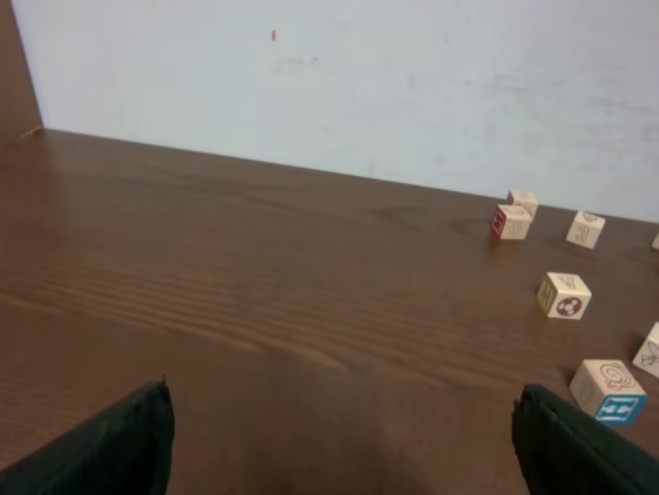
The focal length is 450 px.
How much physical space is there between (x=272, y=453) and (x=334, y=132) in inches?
16.76

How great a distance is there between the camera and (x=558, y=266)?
46.2 cm

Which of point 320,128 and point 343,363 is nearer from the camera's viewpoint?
point 343,363

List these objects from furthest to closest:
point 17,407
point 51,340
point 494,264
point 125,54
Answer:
point 125,54
point 494,264
point 51,340
point 17,407

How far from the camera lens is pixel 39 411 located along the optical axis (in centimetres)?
27.1

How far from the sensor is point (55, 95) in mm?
632

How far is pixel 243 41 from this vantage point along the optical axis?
21.62 inches

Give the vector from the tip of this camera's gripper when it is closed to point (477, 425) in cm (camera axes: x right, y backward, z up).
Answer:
(9.4, -19.2, -8.2)

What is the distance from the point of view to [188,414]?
27.8 cm

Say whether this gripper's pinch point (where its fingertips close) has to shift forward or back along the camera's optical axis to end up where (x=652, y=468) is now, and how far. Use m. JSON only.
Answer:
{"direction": "back", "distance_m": 0.036}

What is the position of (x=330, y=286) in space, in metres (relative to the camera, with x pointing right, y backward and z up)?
(0.001, -0.401, -0.035)

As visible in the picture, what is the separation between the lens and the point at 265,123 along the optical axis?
1.961 feet

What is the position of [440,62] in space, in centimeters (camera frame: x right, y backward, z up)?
(13.0, -51.9, 21.7)

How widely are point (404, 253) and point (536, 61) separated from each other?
274 mm

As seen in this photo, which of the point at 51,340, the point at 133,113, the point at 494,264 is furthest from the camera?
the point at 133,113

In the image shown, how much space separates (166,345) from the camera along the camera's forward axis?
32.5 centimetres

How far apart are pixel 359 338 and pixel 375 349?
0.02 meters

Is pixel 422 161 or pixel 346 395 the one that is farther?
pixel 422 161

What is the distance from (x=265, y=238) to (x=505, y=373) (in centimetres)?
26.0

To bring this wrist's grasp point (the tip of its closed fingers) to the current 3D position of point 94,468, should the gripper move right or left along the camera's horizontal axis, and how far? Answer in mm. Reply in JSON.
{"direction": "left", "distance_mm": 38}

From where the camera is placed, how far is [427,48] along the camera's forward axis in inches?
20.25

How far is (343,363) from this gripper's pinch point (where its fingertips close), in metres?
0.23

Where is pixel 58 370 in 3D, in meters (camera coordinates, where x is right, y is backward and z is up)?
(-0.179, -0.298, -0.081)

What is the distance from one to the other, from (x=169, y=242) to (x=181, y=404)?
0.20 meters

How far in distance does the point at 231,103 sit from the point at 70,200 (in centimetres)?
22.8

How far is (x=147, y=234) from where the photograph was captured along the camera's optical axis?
1.472ft

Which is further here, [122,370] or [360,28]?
[360,28]
